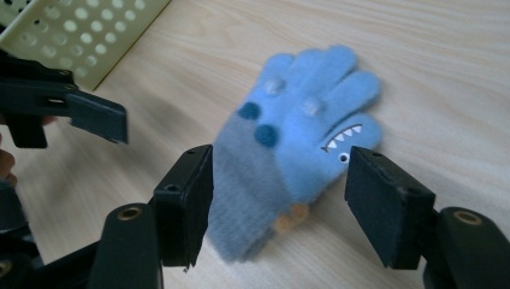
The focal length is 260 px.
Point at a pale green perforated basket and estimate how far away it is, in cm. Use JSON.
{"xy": [71, 34], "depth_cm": 23.4}
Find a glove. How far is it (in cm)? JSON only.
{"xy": [289, 135], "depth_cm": 15.4}
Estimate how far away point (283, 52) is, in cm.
19.3
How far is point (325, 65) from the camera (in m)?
0.165
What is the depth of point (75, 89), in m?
0.161
